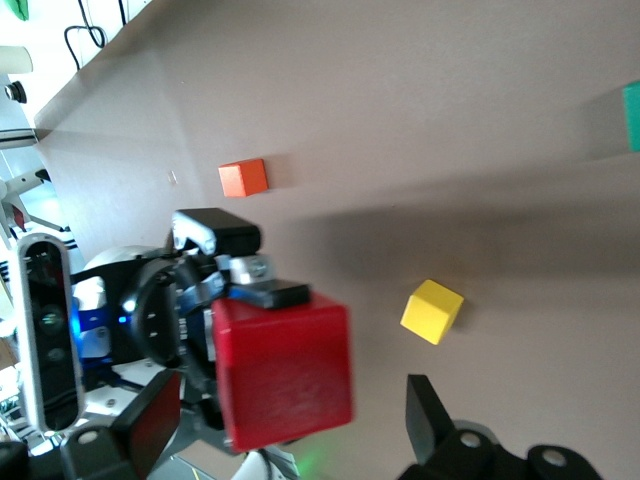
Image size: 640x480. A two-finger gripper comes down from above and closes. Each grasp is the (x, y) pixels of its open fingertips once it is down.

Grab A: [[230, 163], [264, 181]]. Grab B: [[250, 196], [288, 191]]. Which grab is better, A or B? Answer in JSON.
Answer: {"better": "A", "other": "finger_hits_object"}

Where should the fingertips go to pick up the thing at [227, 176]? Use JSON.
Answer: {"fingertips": [[242, 150], [251, 203]]}

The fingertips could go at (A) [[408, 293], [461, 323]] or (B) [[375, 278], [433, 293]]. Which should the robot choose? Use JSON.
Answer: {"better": "A", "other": "finger_hits_object"}

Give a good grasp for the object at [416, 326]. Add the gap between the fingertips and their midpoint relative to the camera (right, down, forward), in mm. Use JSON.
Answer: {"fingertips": [[408, 294], [462, 323]], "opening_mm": 72, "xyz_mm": [137, 82, 475]}

